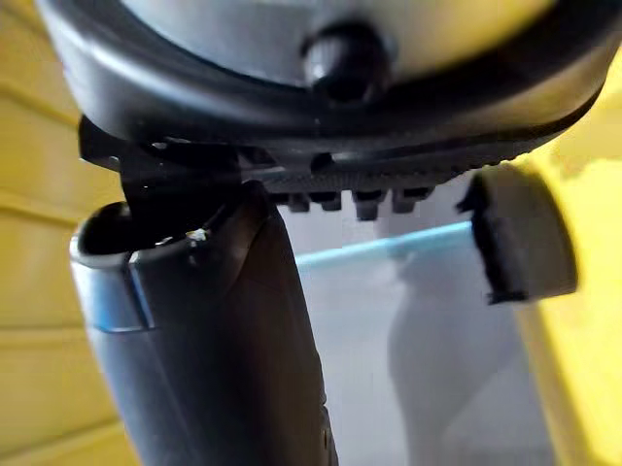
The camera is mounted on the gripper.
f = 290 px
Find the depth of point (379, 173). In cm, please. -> Roughly 7.6 cm from the viewpoint.
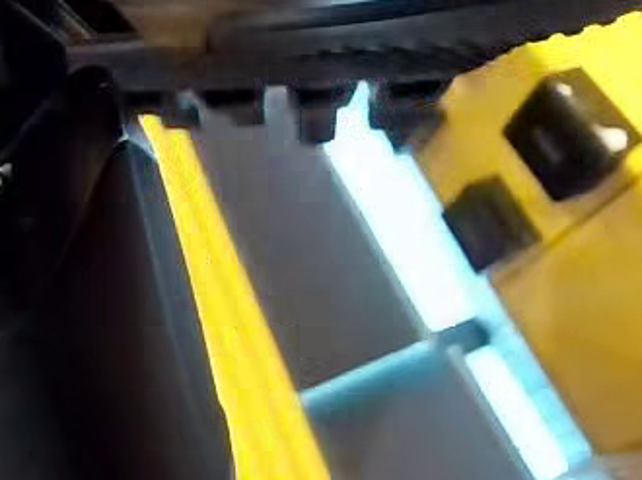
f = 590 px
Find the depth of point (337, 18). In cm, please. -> Roughly 6.6 cm from the viewpoint.
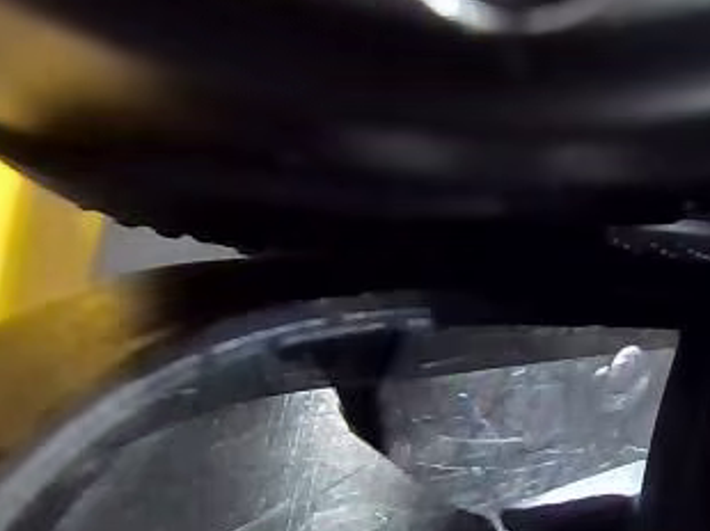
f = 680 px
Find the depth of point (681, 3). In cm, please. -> Roughly 4.5 cm from the viewpoint.
